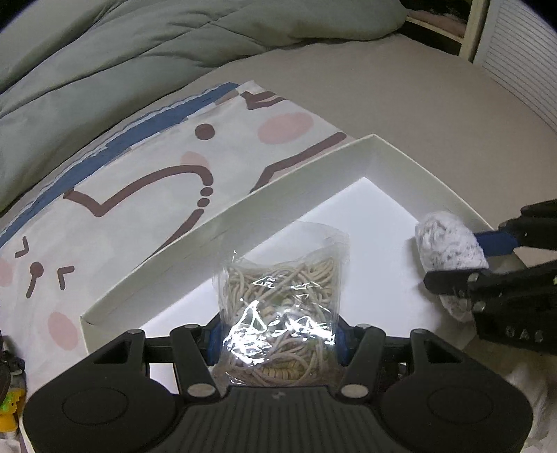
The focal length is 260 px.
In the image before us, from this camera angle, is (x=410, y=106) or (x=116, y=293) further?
(x=410, y=106)

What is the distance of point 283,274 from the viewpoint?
141 millimetres

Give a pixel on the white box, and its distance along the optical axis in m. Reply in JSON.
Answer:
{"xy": [222, 223], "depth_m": 0.168}

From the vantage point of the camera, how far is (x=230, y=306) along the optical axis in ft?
0.438

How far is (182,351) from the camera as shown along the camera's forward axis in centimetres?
8.1

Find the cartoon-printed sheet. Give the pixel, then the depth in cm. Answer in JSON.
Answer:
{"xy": [150, 180], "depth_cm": 24.1}

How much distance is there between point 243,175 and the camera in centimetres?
25.2

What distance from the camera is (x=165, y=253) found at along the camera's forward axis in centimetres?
15.1

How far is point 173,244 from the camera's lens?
0.152 m

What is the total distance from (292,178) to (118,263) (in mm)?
166

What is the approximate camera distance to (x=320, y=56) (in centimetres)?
46.0

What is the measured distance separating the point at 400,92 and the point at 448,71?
1.195ft

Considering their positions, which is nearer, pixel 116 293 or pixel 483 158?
pixel 116 293

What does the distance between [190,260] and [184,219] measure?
0.243ft

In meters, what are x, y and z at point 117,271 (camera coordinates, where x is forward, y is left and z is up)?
(0.198, 0.140, -0.015)

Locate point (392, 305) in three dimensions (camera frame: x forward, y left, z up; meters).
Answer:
(0.177, -0.085, -0.037)

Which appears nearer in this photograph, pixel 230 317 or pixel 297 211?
pixel 230 317

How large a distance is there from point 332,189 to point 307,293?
0.119m

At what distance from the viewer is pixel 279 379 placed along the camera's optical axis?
115 millimetres
